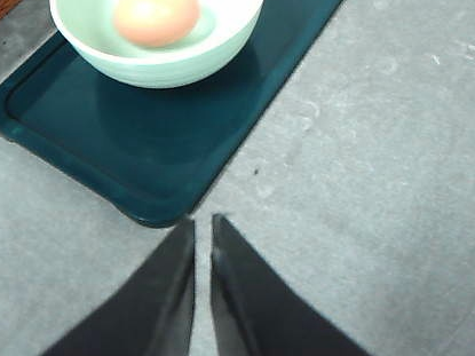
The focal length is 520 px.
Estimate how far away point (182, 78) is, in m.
0.306
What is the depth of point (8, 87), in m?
0.355
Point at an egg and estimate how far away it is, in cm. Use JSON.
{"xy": [155, 13], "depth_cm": 33.9}
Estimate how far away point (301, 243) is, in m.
0.284
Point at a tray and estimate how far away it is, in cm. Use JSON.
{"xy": [150, 149], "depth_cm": 32.1}
